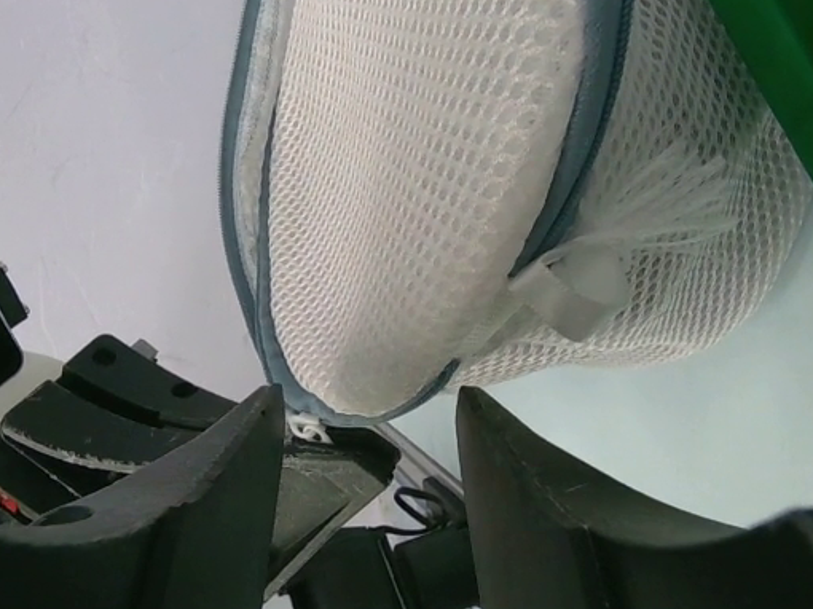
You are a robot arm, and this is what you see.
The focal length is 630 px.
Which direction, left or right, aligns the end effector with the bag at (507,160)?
right

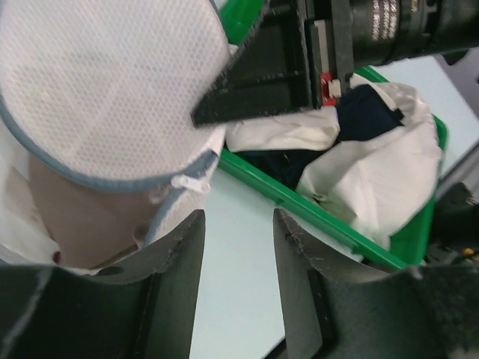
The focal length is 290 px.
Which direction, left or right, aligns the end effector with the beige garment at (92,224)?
left

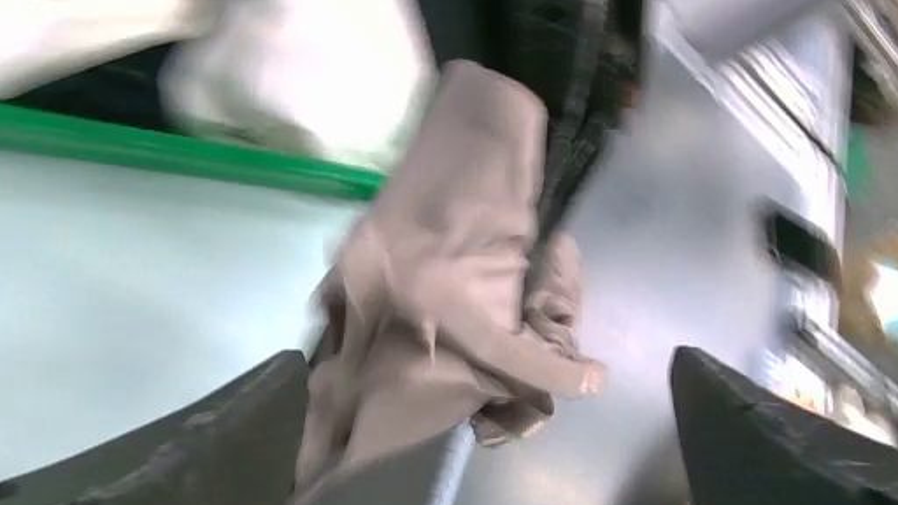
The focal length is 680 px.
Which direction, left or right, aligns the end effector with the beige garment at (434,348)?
left

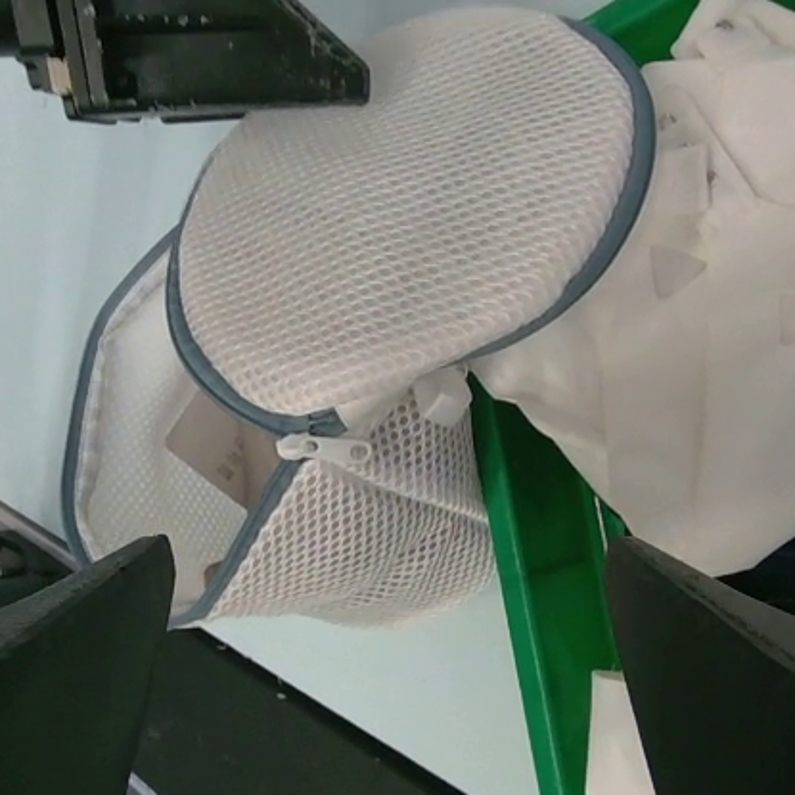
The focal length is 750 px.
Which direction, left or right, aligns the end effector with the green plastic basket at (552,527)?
right

